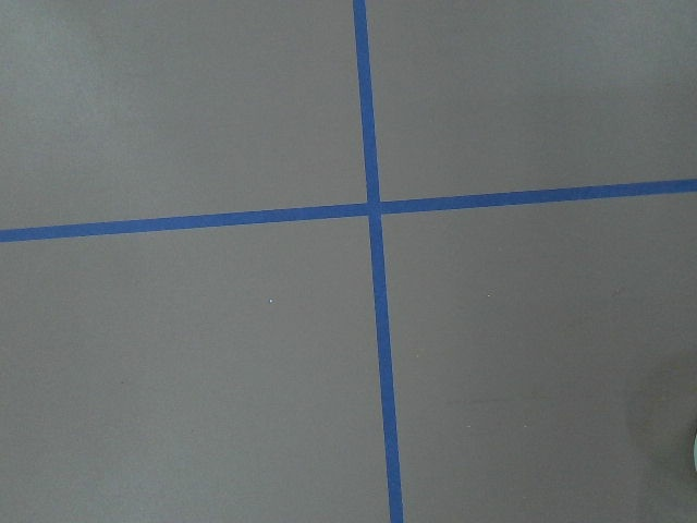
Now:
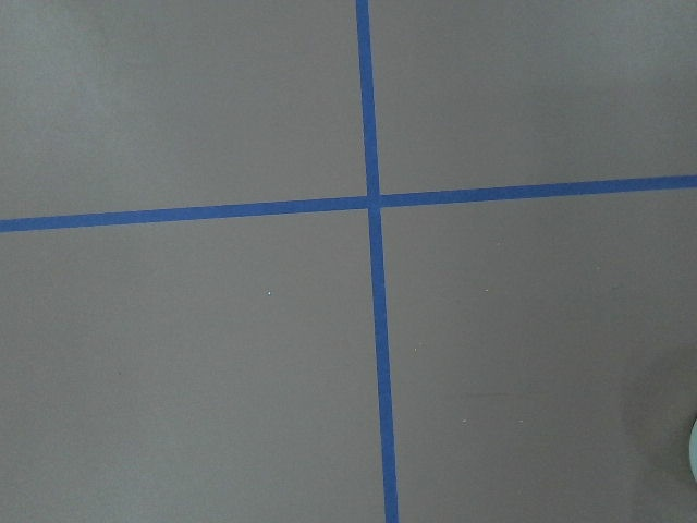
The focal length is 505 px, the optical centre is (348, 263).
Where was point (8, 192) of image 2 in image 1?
[6, 201]
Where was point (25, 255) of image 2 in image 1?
[25, 265]
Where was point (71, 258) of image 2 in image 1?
[71, 267]
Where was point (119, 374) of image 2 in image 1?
[121, 382]
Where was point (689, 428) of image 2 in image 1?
out of view
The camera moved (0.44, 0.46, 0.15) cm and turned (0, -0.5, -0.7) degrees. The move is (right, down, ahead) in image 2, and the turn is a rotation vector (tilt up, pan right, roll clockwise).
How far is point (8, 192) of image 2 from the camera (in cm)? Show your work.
Match in image 1: (6, 201)
Lens distortion: small
Corrected for the turn = (6, 201) rotated by (0, 0.5, 0.7) degrees = (13, 197)
Shift in x = 13 - 8 = 5 px, too small to triangulate
Depth by eye: about 41.7 cm
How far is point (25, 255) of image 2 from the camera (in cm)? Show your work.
Match in image 1: (25, 265)
Lens distortion: small
Corrected for the turn = (25, 265) rotated by (0, 0.5, 0.7) degrees = (31, 261)
Shift in x = 31 - 25 = 6 px, too small to triangulate
Depth by eye: about 41.3 cm
